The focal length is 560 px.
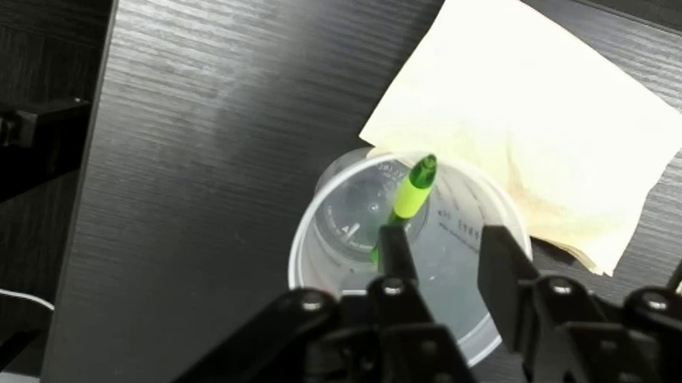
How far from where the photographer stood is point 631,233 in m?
0.312

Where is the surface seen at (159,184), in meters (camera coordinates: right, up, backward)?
(-0.099, 0.004, -0.303)

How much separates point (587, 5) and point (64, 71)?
3.467 feet

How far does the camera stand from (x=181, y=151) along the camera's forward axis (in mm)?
301

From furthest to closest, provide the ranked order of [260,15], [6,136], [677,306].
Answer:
[6,136] → [260,15] → [677,306]

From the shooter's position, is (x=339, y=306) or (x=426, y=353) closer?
(x=426, y=353)

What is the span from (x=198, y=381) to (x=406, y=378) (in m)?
0.035

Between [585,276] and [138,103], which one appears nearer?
[138,103]

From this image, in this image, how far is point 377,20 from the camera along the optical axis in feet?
0.970

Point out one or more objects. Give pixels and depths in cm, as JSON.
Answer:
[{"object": "green pen", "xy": [412, 199], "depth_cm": 21.4}]

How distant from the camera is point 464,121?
307 millimetres

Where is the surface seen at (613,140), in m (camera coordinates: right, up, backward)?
(0.154, 0.029, -0.315)

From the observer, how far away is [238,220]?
1.019 ft

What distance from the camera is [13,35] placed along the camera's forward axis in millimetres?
1083

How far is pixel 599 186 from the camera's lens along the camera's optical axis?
1.050ft

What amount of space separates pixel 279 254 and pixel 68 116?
8.30 inches

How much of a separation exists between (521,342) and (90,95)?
3.745 ft

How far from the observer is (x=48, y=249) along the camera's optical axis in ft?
3.824
